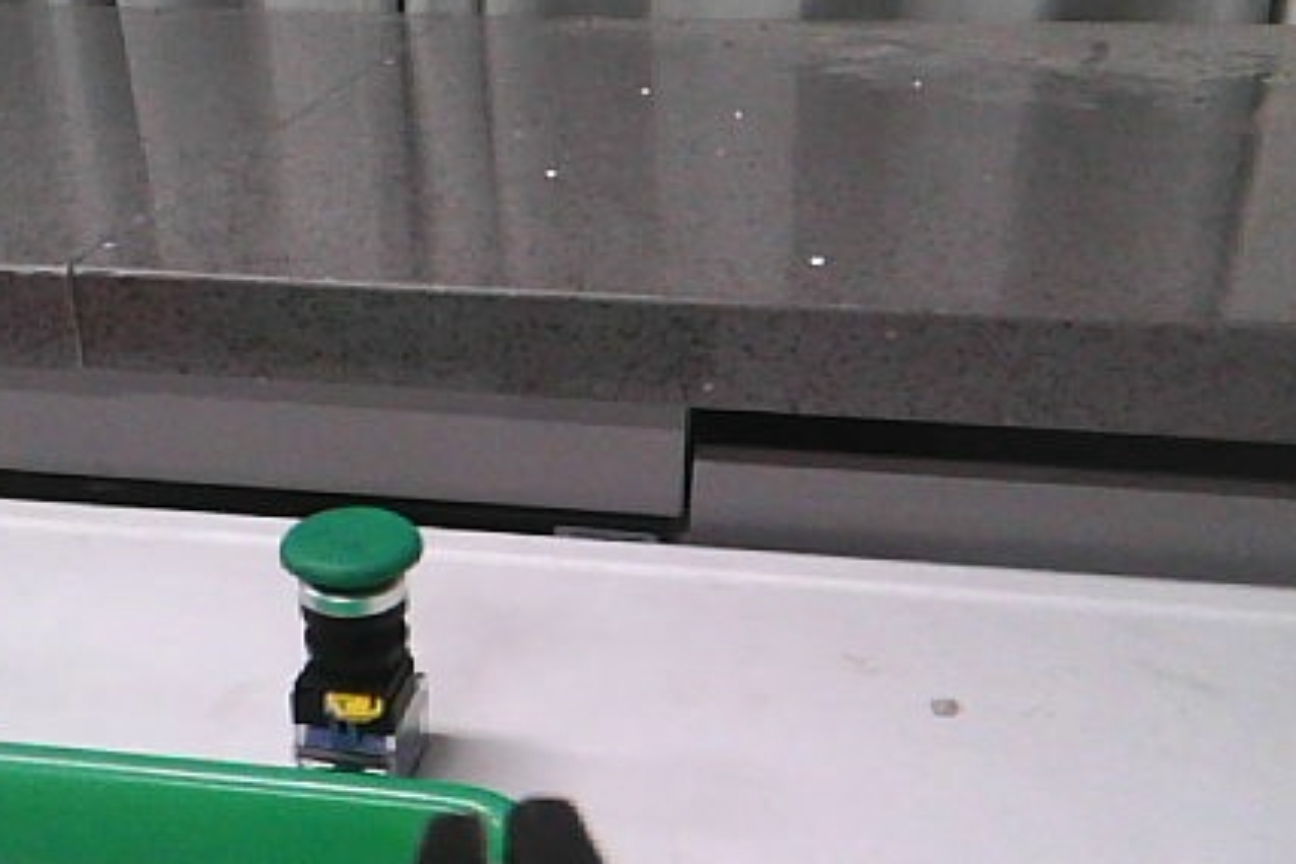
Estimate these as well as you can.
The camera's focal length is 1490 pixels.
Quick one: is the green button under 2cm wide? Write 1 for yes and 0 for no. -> 0
